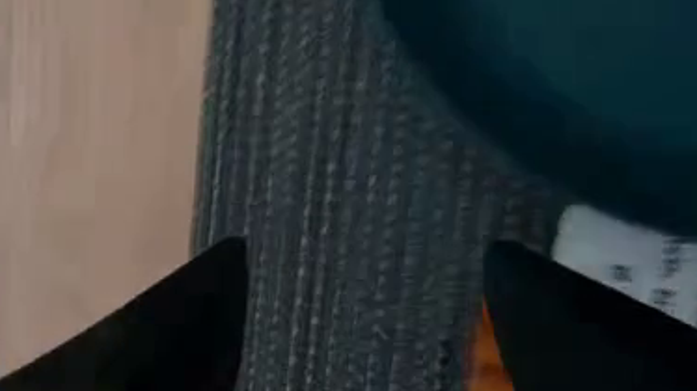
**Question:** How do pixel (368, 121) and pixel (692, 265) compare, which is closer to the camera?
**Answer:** That would be pixel (692, 265).

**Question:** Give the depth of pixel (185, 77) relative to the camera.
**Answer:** Close to 21.2 cm.

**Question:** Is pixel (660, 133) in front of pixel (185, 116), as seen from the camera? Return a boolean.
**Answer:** True

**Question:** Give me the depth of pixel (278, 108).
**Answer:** It's 20.1 cm away.

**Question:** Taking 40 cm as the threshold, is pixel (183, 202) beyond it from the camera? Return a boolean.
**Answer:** False

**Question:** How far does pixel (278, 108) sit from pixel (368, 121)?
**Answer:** roughly 3.2 cm

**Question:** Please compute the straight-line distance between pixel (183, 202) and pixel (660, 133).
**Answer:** About 15.3 cm.

